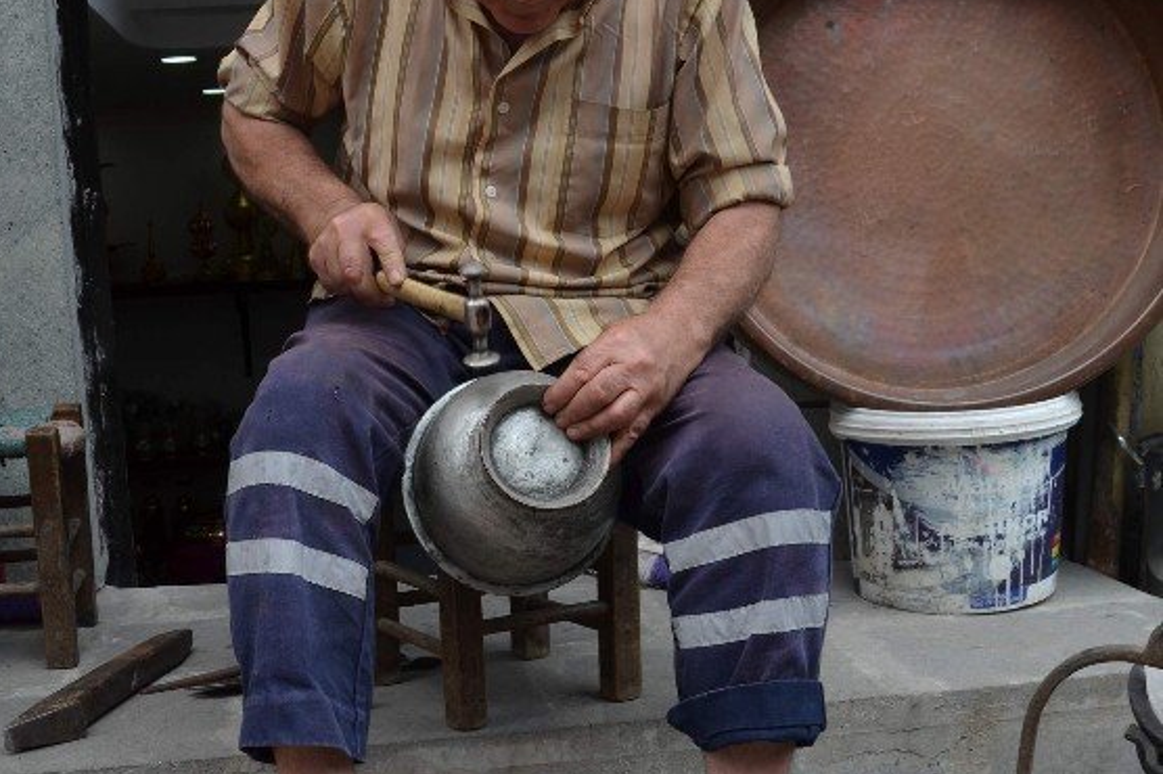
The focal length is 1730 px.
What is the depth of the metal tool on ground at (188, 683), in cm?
315.6
